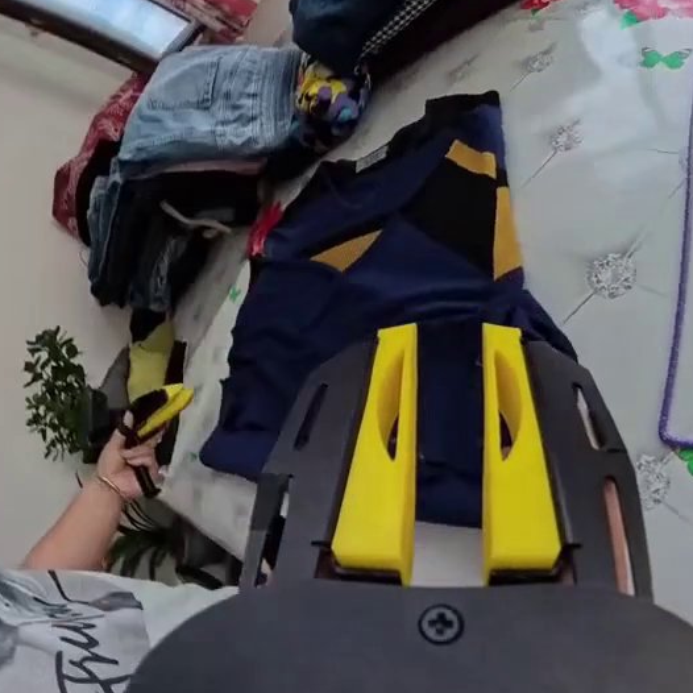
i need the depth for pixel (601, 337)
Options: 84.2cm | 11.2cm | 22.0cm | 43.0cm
22.0cm
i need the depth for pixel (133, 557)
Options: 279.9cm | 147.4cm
147.4cm
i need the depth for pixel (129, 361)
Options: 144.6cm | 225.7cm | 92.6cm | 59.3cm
92.6cm
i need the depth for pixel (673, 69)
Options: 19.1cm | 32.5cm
19.1cm
